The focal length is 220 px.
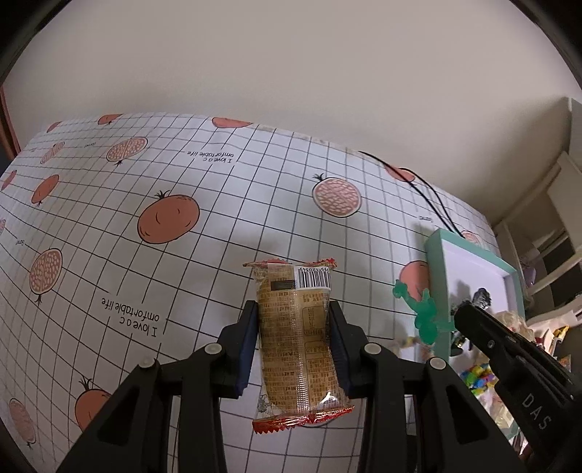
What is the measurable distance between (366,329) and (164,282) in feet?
0.619

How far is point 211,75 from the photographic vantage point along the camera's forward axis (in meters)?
0.280

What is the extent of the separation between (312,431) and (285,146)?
13.49 inches

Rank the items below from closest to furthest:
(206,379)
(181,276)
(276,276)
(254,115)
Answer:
(206,379)
(276,276)
(181,276)
(254,115)

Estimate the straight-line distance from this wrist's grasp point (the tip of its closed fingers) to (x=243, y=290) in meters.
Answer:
0.070

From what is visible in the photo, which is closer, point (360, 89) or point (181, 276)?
point (181, 276)

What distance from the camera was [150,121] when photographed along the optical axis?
0.951 ft

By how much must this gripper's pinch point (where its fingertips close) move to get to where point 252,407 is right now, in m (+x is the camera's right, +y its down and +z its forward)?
(-0.029, 0.086, 0.009)

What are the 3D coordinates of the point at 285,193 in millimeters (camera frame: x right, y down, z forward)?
(-5, -65, 253)

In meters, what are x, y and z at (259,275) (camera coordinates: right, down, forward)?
(-0.017, 0.014, 0.121)

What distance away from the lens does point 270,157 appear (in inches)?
11.13

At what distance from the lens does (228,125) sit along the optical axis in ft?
1.000

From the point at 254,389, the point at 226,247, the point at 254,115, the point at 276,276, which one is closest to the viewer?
the point at 276,276

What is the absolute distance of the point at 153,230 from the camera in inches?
7.76

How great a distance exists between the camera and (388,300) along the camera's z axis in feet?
0.686

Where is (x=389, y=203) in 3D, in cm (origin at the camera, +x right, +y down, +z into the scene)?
(13.9, -6.4, 28.5)

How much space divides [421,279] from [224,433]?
255mm

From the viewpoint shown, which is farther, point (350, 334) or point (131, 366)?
point (131, 366)

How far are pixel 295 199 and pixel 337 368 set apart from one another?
0.197 m

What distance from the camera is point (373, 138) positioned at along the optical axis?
0.343m

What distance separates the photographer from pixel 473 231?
0.309m

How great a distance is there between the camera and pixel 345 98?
0.963ft

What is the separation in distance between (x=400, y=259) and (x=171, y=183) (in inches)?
11.18

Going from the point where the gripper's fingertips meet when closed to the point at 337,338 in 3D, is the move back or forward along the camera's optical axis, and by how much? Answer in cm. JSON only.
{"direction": "back", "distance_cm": 4.1}

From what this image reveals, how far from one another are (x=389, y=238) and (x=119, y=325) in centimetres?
30.0

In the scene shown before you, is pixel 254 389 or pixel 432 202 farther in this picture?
pixel 432 202

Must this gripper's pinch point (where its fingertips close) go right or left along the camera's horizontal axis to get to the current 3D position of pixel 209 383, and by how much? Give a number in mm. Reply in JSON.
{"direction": "left", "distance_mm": 26}
